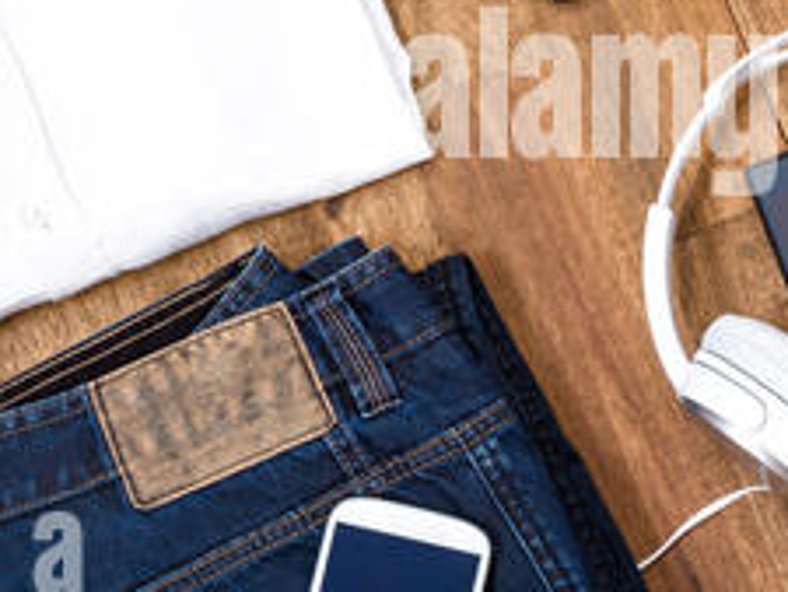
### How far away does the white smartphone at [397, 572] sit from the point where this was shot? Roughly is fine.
Estimated at 860 mm.

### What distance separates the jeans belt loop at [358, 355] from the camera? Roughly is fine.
The jeans belt loop at [358, 355] sits about 868 mm away.

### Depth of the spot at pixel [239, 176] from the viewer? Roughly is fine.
It's about 899 mm away.

